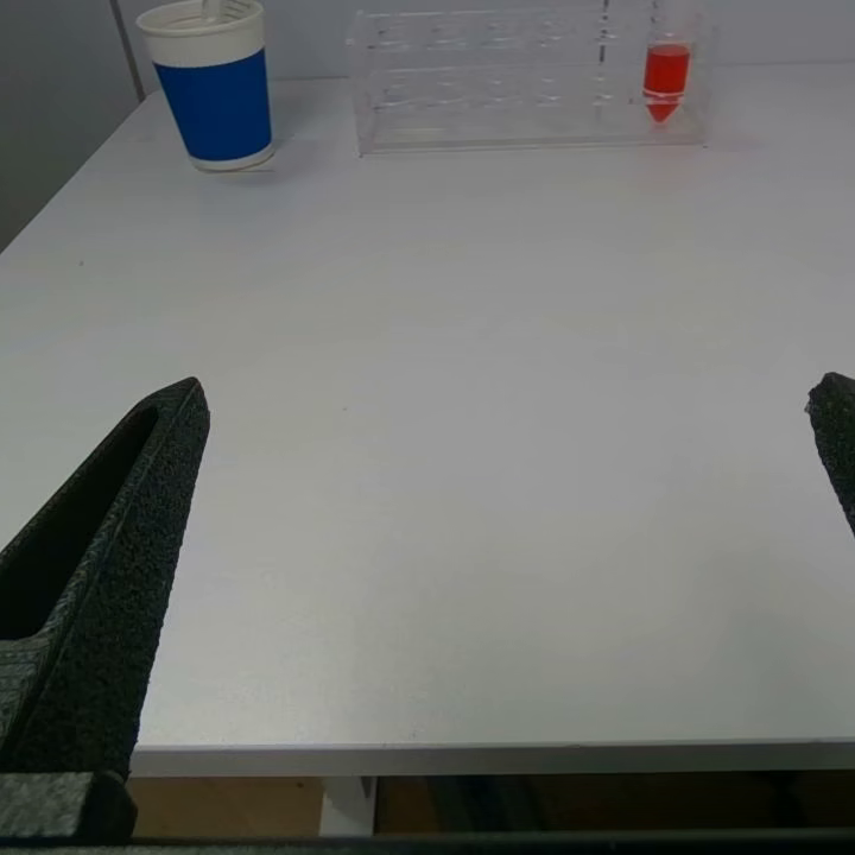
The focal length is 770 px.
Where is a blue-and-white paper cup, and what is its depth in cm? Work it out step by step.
Location: (204, 51)
Edge pixels: (163, 88), (266, 81)
Span in pixels = √((266 − 163)² + (88 − 81)²) = 103 px
Physical span ≈ 6.5 cm
Distance from the camera = focal length × physical span ÷ span in pixels = 770 × 6.5 ÷ 103 = 48.6 cm
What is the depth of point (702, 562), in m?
0.256
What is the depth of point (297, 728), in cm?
21.9
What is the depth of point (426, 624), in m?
0.243
